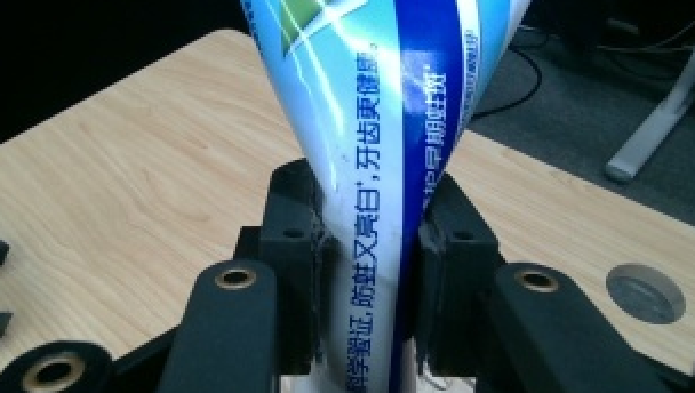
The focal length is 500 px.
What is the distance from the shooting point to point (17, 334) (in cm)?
34.1

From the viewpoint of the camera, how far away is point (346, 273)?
8.6cm

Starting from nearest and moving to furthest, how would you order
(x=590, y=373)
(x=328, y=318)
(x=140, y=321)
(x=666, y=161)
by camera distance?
(x=590, y=373)
(x=328, y=318)
(x=140, y=321)
(x=666, y=161)

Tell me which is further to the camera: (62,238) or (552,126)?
(552,126)

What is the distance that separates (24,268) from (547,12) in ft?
5.104

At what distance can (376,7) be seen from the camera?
0.075 meters

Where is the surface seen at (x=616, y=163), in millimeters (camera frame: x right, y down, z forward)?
(697, -87, 1333)

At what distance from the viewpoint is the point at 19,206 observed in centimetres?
42.5

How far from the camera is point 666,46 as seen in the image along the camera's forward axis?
1.658 meters

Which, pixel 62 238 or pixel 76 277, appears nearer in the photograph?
pixel 76 277

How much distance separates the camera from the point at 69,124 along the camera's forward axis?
0.502 metres

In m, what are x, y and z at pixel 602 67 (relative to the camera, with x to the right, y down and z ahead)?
(0.845, -0.431, 1.690)

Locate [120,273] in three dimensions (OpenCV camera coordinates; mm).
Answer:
(-177, 59, 376)

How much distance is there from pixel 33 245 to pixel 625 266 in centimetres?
46.4

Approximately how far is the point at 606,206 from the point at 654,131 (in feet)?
3.959

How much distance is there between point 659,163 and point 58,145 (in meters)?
1.439

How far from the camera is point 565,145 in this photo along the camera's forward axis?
1429mm

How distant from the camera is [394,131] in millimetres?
79

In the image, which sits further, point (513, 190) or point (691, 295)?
point (513, 190)

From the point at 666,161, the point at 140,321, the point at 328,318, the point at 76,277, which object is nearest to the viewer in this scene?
the point at 328,318

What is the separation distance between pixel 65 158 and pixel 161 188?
0.379ft

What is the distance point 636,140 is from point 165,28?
4.074 feet

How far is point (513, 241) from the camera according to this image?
0.394m
